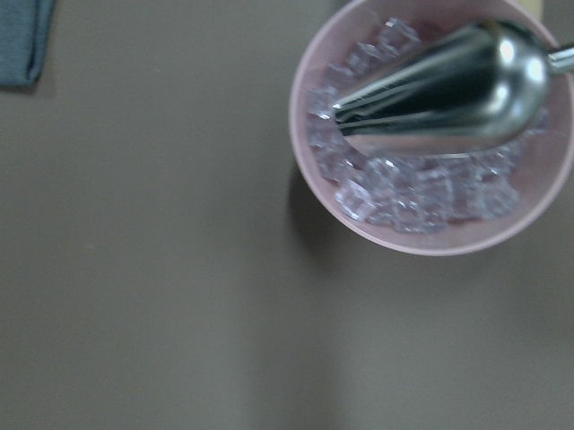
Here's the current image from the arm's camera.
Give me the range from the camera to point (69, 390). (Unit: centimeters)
42.3 cm.
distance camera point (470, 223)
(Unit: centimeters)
30.5 cm.
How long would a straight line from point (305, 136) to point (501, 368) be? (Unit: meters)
0.273 m.
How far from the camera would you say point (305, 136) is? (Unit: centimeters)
33.7 cm.
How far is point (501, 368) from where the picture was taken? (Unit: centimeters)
37.4 cm.
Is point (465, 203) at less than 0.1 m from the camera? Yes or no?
No.
